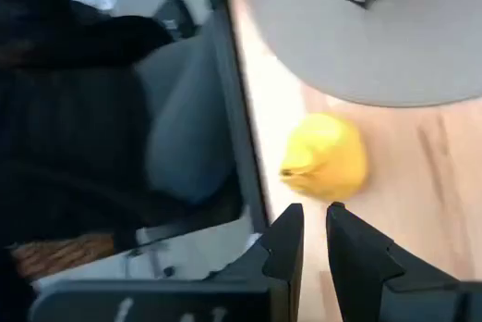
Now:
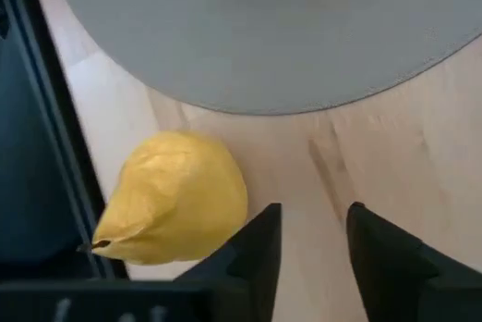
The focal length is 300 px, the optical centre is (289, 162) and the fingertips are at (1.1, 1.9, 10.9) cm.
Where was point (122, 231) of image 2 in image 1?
[300, 168]
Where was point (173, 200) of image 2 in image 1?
[325, 156]
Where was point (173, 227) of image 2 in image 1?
[324, 173]
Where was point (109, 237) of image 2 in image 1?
[292, 170]
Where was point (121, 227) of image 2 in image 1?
[299, 166]
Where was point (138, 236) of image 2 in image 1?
[307, 173]
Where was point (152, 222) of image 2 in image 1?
[314, 167]
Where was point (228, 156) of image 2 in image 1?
[358, 135]
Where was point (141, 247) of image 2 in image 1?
[308, 181]
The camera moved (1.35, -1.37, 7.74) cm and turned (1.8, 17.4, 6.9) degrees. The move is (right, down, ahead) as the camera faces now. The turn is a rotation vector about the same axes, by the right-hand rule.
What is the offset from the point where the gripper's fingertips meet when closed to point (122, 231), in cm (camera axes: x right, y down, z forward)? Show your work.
Same point in image 1: (300, 168)
Lens distortion: small
Corrected for the turn = (300, 168) rotated by (-1.8, -17.4, -6.9) degrees = (208, 182)
Disparity in x = 208 - 122 = 86 px
Pixels from centre = 208 - 289 = -81 px
Depth = (focal length * move right - pixels from centre * move ahead) / disparity = (300 * 1.35 - (-81) * 7.74) / 86 = (405 - (-626.94)) / 86 = 1031.94 / 86 = 12.0 cm
Right of the camera = (x - centre x) * depth / focal length = (122 - 289) * 12.0 / 300 = -6.7 cm
Down from the camera = (y - centre y) * depth / focal length = (231 - 162) * 12.0 / 300 = 2.8 cm
Offset = (right, down, depth) - fingertips = (-6.7, 2.8, 12.0) - (1.1, 1.9, 10.9) = (-7.8, 0.9, 1.1) cm
Between the fingers? no
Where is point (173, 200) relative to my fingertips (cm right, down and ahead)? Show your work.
Same point in image 1: (325, 156)
Lens distortion: small
Corrected for the turn = (325, 156) rotated by (-1.8, -17.4, -6.9) degrees = (233, 167)
Disparity in x = 233 - 173 = 60 px
Pixels from centre = 233 - 289 = -56 px
Depth = (focal length * move right - pixels from centre * move ahead) / disparity = (300 * 1.35 - (-56) * 7.74) / 60 = (405 - (-433.44)) / 60 = 838.44 / 60 = 14.0 cm
Right of the camera = (x - centre x) * depth / focal length = (173 - 289) * 14.0 / 300 = -5.4 cm
Down from the camera = (y - centre y) * depth / focal length = (200 - 162) * 14.0 / 300 = 1.8 cm
Offset = (right, down, depth) - fingertips = (-5.4, 1.8, 14.0) - (1.1, 1.9, 10.9) = (-6.5, -0.1, 3.1) cm
Between the fingers? no
